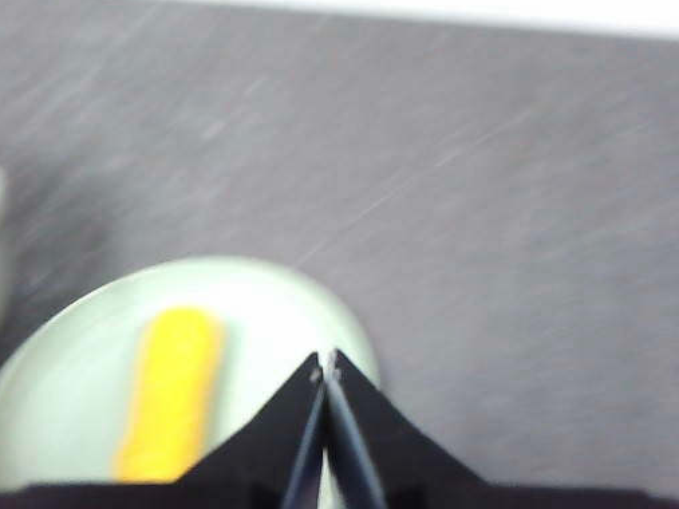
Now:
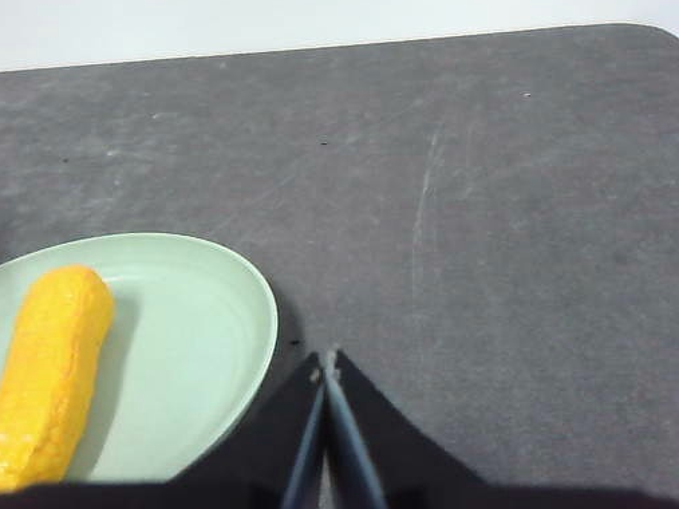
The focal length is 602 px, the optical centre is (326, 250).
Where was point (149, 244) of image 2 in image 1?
[254, 274]
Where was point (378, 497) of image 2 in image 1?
on the gripper
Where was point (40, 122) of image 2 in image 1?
[136, 75]
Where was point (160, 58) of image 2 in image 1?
[253, 4]
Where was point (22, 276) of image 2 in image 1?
[137, 289]
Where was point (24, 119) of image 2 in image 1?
[120, 68]
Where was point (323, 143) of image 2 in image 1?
[418, 158]
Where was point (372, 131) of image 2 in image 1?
[469, 151]
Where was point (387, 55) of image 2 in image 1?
[490, 43]
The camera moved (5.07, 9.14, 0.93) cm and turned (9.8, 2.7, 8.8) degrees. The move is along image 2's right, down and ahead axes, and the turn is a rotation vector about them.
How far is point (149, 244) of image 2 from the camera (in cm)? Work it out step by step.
Match in image 1: (254, 274)
Lens distortion: small
Without the rotation = (254, 274) rotated by (-9.8, -2.7, -8.8) degrees = (236, 392)
Parallax in y = 392 − 244 = 148 px
Pixels from centre = 392 − 250 = 142 px
Depth = (focal length × move down − pixels from centre × move ahead) ÷ parallax = (602 × 9.14 − 142 × 0.93) ÷ 148 = (5502.28 − 132.06) ÷ 148 = 5370.22 ÷ 148 = 36.3 cm
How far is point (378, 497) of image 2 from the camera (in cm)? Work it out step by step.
Match in image 1: it moves with the camera, so can't triangulate
Depth ≈ 7.8 cm
